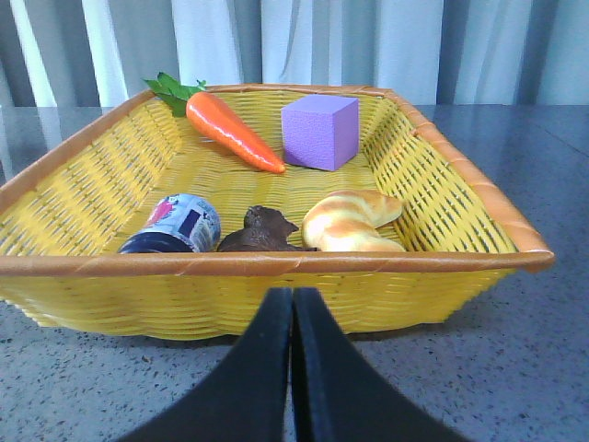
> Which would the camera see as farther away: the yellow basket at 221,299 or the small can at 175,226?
the small can
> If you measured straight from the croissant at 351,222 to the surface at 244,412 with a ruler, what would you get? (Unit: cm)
about 21.6 cm
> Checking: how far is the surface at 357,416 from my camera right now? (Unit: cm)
about 6.2 cm
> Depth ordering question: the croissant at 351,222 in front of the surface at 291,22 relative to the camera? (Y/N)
Y
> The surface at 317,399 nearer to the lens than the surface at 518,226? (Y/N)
Y
